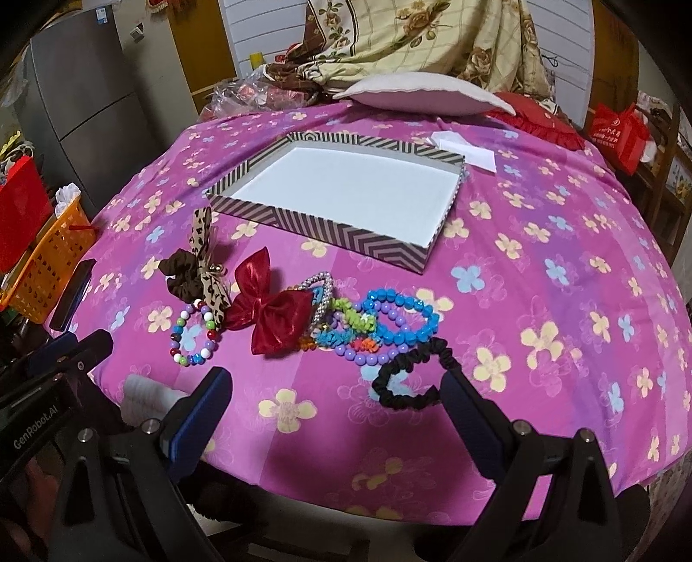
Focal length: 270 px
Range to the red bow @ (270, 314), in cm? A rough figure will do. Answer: About 22 cm
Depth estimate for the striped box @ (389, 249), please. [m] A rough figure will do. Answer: About 0.24 m
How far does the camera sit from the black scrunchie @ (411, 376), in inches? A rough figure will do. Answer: About 8 in
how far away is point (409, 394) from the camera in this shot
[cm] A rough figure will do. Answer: About 19 cm
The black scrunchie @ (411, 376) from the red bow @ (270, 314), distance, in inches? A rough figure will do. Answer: About 5 in
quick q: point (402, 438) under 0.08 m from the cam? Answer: No
